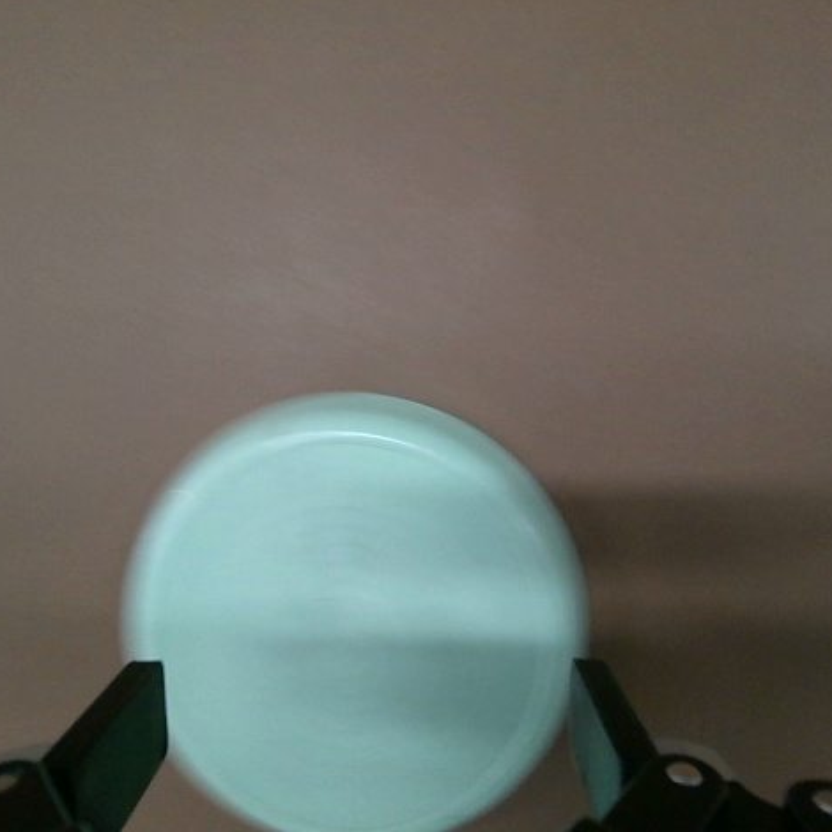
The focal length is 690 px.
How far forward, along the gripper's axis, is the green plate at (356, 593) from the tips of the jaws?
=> Still 85 millimeters.
